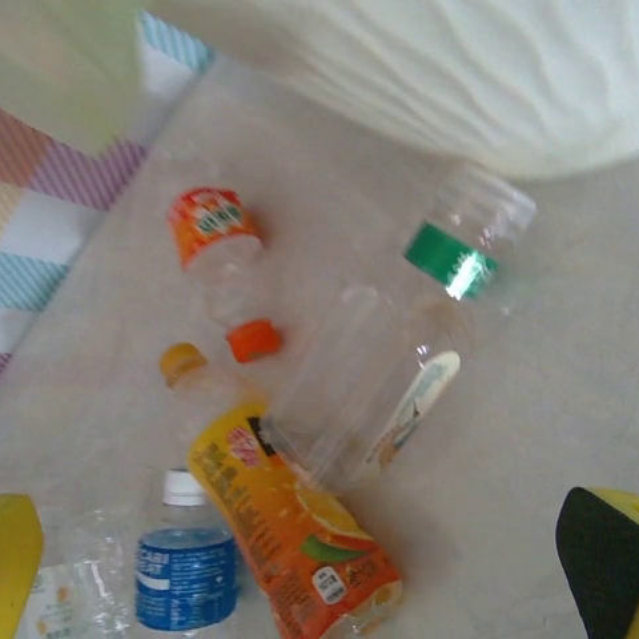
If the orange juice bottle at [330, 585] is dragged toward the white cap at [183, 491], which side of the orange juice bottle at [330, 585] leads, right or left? Left.
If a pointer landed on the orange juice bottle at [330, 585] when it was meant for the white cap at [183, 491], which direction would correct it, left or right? Left.
